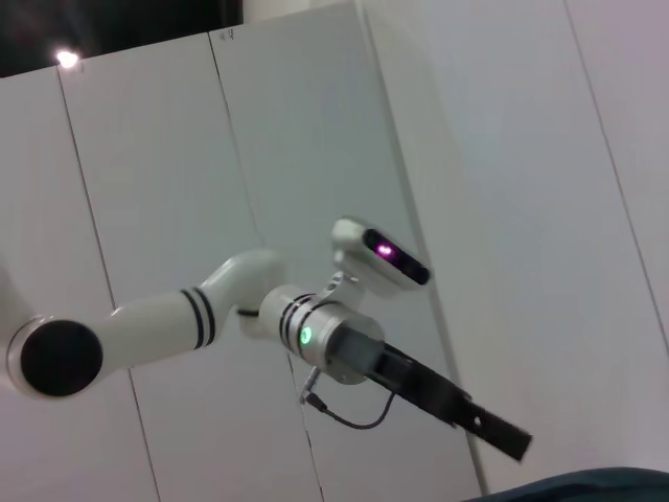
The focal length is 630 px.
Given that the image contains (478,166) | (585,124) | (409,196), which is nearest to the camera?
(585,124)

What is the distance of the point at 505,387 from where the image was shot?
1.082 meters

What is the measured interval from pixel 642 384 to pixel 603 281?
12.0 centimetres

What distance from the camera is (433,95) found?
3.449 feet

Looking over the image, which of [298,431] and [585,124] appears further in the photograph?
[298,431]

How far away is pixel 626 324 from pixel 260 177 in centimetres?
75.0

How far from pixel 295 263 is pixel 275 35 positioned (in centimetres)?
45.7

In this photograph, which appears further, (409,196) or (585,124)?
(409,196)

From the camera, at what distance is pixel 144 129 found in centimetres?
121.5

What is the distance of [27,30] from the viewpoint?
10.731 ft

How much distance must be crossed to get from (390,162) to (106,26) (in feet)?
8.642

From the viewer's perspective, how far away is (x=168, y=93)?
4.025ft

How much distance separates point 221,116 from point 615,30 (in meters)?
0.806

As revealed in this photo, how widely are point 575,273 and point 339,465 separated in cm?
68.2

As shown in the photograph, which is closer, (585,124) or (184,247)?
(585,124)

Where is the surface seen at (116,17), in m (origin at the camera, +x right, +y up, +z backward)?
(-1.175, 1.229, -3.335)

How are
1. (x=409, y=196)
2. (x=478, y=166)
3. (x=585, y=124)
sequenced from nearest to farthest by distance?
(x=585, y=124), (x=478, y=166), (x=409, y=196)

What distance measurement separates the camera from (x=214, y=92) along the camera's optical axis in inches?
48.84

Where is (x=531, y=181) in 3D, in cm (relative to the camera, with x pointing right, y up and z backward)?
(24.4, 9.2, -81.9)

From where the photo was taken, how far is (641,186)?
2.056 ft

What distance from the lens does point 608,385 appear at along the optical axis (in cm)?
77.7

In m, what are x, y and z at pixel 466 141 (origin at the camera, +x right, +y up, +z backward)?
(0.191, 0.170, -0.971)

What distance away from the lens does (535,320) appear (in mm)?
907
